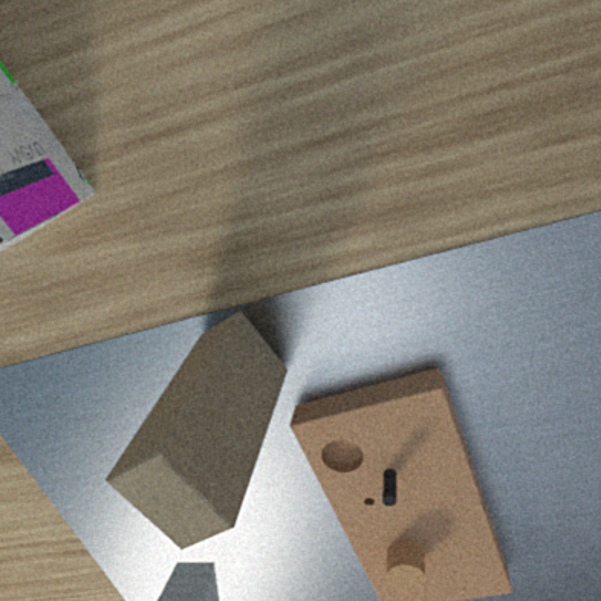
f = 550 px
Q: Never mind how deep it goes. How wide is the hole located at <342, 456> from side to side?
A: 21 mm.
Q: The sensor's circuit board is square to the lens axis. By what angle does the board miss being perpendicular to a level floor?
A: 64°.
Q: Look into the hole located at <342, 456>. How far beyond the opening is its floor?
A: 7 mm.
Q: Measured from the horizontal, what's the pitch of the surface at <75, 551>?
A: 1°.
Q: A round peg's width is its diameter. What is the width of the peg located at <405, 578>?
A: 20 mm.
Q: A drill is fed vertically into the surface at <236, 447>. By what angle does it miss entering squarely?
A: 90°.
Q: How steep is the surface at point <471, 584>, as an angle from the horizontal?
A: 0°.
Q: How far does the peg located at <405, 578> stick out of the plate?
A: 17 mm.
